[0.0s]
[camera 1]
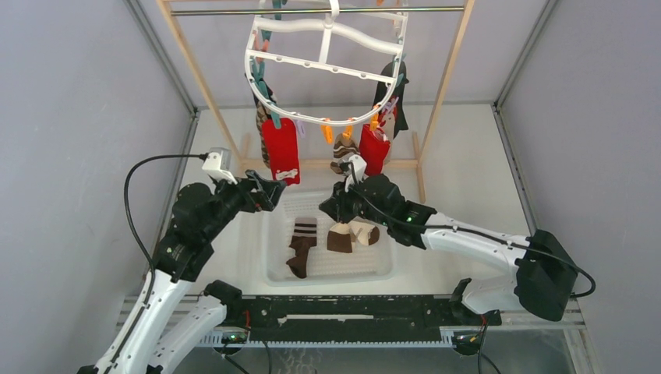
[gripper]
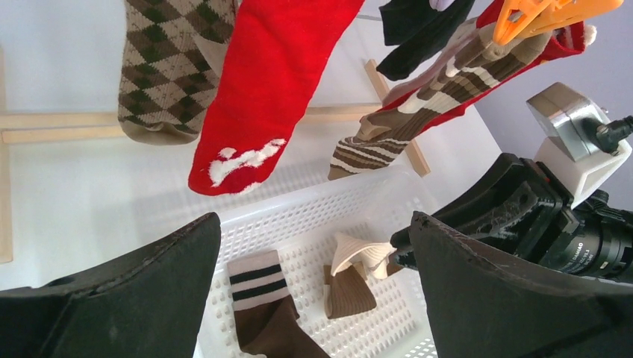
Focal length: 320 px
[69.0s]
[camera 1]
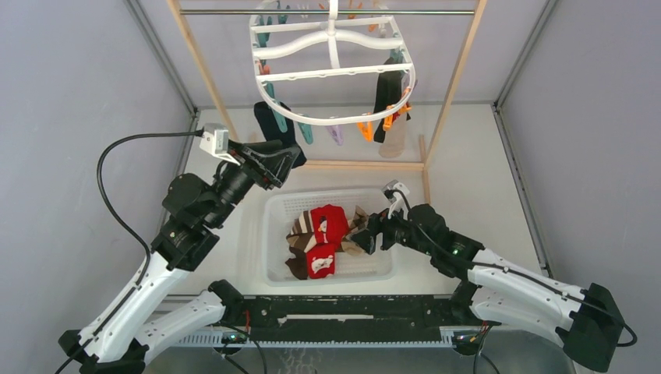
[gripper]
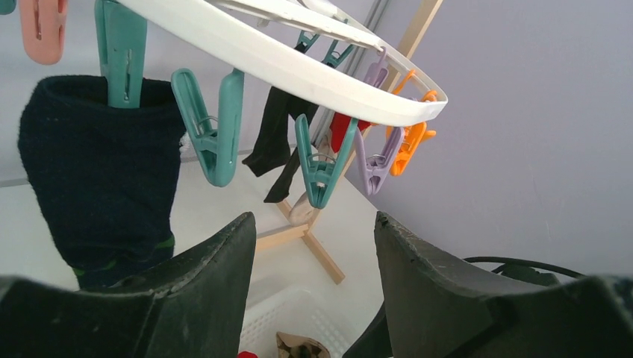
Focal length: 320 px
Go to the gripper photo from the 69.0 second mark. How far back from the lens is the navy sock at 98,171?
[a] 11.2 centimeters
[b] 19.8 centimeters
b
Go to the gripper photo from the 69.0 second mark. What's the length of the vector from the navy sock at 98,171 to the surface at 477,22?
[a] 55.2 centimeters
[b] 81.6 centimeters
b
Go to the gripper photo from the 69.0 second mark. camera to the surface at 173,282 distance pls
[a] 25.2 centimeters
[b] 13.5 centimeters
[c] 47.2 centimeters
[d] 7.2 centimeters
d
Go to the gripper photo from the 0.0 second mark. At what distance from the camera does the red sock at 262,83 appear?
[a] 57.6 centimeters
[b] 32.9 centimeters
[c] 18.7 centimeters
c
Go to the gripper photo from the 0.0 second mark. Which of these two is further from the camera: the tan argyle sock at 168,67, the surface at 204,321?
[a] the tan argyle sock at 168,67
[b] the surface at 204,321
b
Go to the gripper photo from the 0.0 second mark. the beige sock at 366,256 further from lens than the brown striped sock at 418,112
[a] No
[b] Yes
b
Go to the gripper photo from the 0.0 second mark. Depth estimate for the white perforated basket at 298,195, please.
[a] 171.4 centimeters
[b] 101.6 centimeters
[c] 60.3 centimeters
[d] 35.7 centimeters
d
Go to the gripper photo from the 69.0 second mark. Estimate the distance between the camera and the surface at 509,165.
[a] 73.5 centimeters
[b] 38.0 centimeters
a
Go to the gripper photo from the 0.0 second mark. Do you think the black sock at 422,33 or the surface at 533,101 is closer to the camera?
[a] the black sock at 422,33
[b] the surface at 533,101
b
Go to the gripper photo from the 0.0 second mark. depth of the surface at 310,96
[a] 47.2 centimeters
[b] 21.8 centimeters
b
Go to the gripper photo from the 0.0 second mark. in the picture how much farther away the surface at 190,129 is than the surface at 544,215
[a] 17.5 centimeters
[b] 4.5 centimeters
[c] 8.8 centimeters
c
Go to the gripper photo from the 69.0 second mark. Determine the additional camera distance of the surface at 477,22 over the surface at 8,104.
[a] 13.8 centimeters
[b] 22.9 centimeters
b
